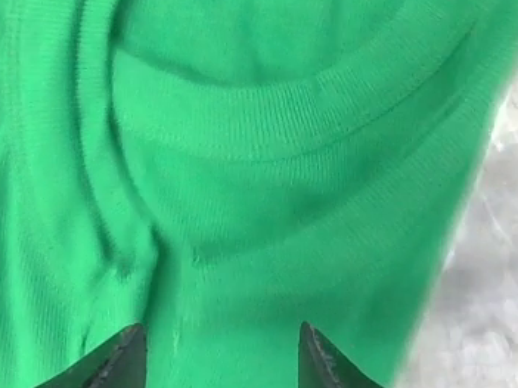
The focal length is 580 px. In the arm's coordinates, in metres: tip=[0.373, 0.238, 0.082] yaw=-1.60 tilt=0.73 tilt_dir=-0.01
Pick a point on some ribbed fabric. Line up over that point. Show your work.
Ribbed fabric: pixel (210, 126)
Spot straight below the gripper: (232, 295)
Offset right in the picture ≈ -0.007 m
Offset up in the picture ≈ 0.060 m
Picture right, in the arm's axes = (cos(yaw), sin(yaw)) = (cos(-1.60), sin(-1.60)) = (-0.029, -1.000)
Picture up, in the arm's axes = (-sin(yaw), cos(yaw)) = (1.000, -0.029)
Move = offset right × picture right + offset up × picture up = -0.007 × (-0.029, -1.000) + 0.060 × (1.000, -0.029) = (0.060, 0.005) m
New position = tip + move = (0.373, 0.238) + (0.060, 0.005) = (0.433, 0.243) m
Distance to move = √(0.060² + 0.005²) = 0.060 m
Lined up already (within 0.02 m)? 0.060 ≥ 0.02, so no
